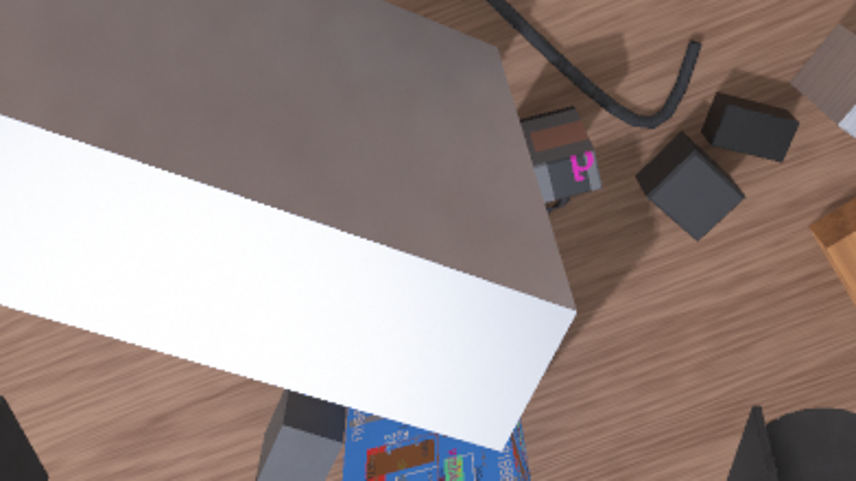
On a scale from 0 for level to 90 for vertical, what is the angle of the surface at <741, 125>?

0 deg.

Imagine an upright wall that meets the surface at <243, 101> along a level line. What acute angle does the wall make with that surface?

0 deg.

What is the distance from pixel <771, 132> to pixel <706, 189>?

37 millimeters.

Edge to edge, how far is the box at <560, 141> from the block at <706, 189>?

31 millimeters.

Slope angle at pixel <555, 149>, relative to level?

89 deg.

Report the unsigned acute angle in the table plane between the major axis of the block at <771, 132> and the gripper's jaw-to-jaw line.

15 deg.

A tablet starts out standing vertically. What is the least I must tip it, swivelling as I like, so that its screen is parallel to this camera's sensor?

63 deg.

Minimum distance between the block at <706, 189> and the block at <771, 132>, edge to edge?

5 millimeters.

